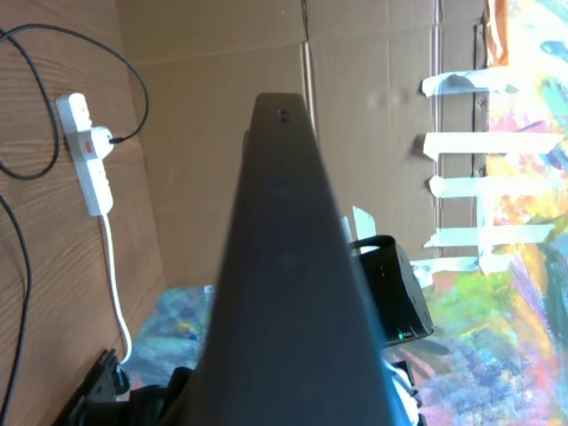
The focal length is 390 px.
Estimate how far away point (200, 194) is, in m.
1.034
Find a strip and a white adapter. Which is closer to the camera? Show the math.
Strip: at (495, 142), depth ≈ 96.7 cm
White adapter: at (86, 137), depth ≈ 61.5 cm
Comparison: 61.5 < 96.7
Closer to the camera: white adapter
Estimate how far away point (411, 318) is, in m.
0.220
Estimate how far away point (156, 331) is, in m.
1.150
